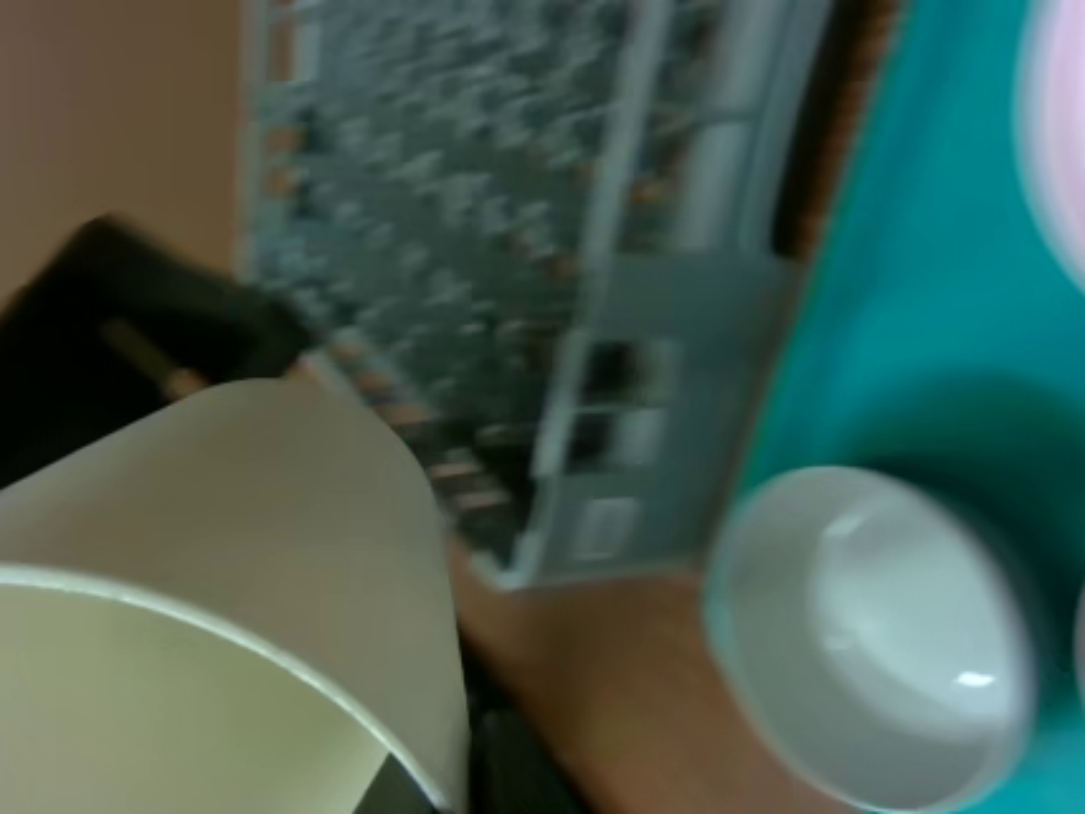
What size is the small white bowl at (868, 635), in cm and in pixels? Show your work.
Real size ≈ 12.0 cm
Edge pixels: (768, 483), (978, 797)
Size in pixels = √((978 - 768)² + (797 - 483)²) = 378 px
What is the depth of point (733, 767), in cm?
39.9
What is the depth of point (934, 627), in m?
0.30
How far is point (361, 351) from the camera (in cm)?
61.9
